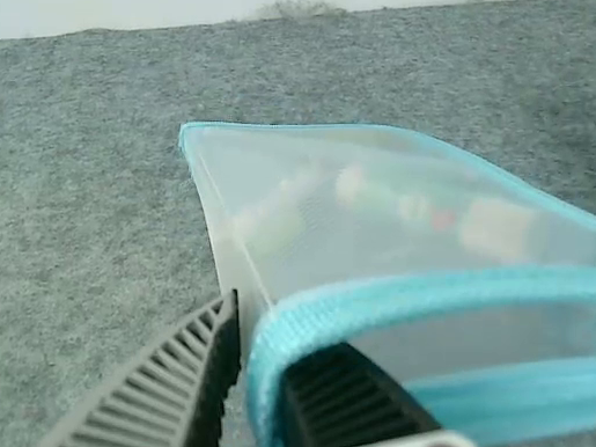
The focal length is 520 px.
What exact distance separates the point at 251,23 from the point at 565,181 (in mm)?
239

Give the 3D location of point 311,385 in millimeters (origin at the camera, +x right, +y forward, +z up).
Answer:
(3, 96, -29)

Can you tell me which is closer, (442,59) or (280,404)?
(280,404)

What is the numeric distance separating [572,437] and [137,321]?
0.17 metres

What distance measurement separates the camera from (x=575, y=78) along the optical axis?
1.091 feet

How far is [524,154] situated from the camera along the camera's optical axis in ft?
0.94

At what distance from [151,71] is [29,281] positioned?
0.546 feet

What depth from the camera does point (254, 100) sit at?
1.054 feet

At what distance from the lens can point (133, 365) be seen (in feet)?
0.32

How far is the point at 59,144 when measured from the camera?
0.29 metres

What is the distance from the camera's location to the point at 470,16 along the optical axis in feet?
1.26

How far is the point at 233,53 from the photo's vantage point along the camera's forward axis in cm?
35.5

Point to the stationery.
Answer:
[391,200]

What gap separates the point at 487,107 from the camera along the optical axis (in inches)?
12.39

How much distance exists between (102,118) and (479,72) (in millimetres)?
238

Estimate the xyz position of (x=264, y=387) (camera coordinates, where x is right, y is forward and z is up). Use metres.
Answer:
(-0.007, 0.103, -0.032)

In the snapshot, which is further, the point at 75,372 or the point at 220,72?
the point at 220,72
